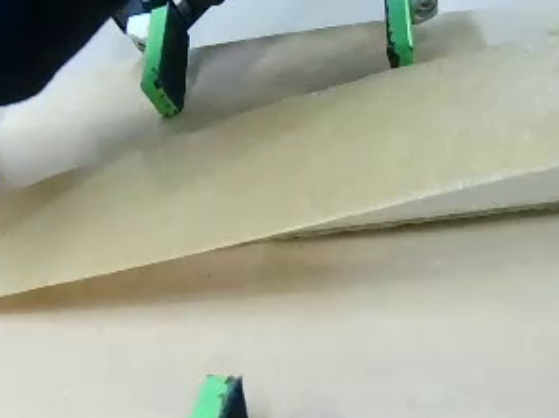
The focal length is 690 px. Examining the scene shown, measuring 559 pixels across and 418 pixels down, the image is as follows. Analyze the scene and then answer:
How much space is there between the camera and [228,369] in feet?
0.556

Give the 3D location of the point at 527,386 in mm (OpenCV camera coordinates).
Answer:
(55, 41, 144)

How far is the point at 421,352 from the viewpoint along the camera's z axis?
0.158 metres

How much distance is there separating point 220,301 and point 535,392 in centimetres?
9.2

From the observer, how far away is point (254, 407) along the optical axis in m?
0.160

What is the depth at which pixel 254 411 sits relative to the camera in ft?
0.522

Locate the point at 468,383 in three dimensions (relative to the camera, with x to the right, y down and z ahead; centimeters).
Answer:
(4.2, 4.0, 14.9)

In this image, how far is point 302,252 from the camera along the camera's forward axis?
0.666 feet

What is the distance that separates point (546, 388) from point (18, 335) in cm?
15.0

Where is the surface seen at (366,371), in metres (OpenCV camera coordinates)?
(0.020, 0.039, 0.159)

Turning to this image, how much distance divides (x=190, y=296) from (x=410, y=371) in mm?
74

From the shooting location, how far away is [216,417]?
0.129 metres

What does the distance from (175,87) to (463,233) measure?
0.459 feet

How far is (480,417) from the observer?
0.143 m

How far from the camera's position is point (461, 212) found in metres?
0.198

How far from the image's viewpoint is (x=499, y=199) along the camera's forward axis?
196 millimetres
